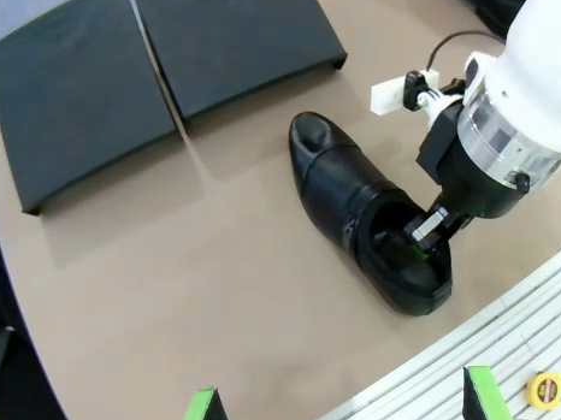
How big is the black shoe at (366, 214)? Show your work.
Physical size ≈ 25.9 cm
Endpoints: (290, 133), (445, 299)
Size in pixels = √((445 − 290)² + (299 − 133)²) = 227 px
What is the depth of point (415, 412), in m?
0.619
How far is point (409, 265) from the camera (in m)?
0.446
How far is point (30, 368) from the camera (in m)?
0.880
